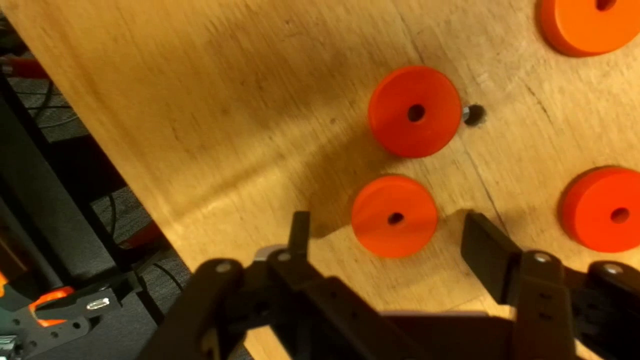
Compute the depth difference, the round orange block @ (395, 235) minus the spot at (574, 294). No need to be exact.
5 centimeters.
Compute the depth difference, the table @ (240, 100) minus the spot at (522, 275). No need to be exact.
5 centimeters.
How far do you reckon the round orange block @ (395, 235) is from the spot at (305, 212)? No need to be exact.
4 centimeters.
